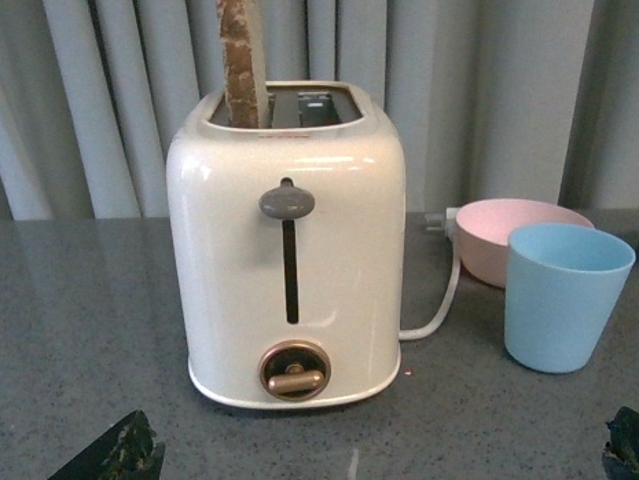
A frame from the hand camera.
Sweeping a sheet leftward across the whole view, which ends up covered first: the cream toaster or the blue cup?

the blue cup

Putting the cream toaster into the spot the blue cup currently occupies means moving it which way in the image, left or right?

right

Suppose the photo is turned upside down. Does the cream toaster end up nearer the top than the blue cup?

no

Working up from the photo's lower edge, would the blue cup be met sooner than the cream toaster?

yes

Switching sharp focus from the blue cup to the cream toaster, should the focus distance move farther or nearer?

nearer

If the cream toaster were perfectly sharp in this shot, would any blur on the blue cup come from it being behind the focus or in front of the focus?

behind the focus

